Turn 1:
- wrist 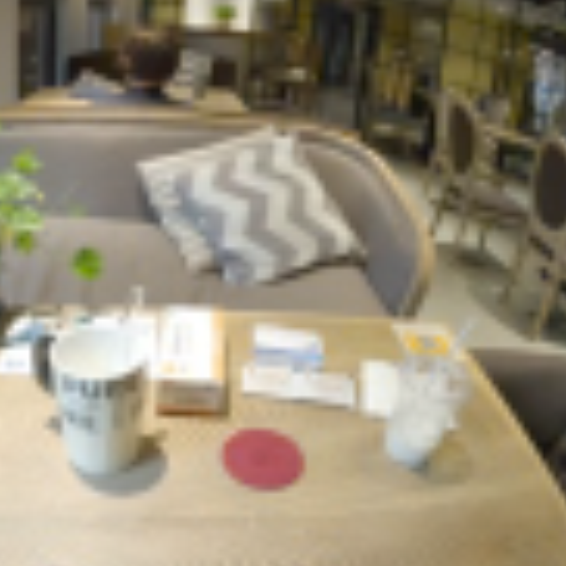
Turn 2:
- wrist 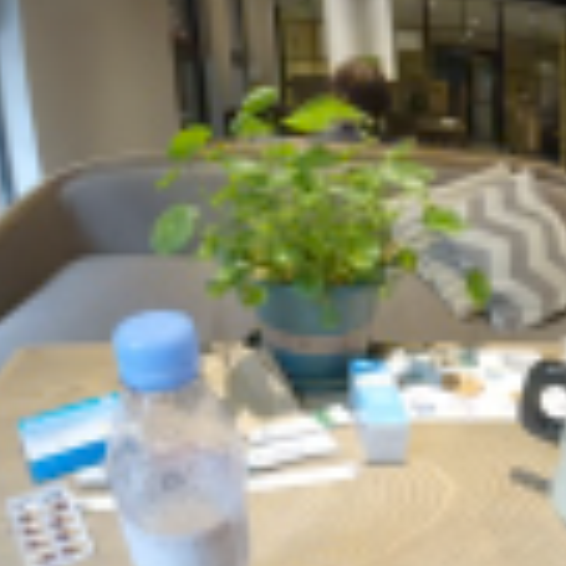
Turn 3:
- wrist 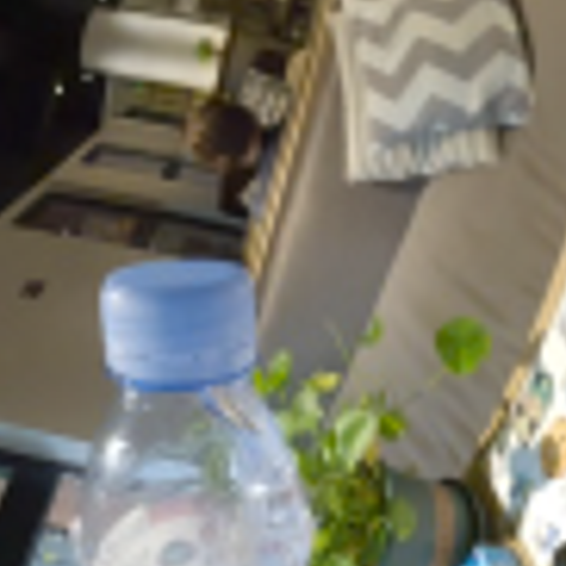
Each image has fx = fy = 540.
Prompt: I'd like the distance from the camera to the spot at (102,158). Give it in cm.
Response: 546.5

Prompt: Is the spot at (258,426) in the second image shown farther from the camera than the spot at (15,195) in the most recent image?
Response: no

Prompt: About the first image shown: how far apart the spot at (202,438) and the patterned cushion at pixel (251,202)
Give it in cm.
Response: 95.2

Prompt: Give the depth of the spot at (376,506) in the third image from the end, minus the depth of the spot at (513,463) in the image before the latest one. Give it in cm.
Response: 8.5

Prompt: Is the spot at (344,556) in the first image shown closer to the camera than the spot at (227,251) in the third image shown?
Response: yes

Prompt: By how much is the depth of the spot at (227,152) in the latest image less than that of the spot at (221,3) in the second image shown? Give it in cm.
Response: 320.6

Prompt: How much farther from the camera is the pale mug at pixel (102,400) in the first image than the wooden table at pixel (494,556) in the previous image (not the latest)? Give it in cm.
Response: 10.9

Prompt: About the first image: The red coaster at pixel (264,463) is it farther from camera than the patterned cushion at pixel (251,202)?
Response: no

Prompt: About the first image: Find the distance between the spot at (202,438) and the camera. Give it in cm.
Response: 57.7

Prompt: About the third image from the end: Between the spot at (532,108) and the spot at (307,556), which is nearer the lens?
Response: spot at (307,556)

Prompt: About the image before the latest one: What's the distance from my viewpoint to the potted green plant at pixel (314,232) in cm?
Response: 48.8

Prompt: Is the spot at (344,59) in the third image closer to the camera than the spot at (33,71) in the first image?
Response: yes

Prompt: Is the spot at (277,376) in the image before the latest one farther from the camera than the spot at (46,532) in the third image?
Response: no

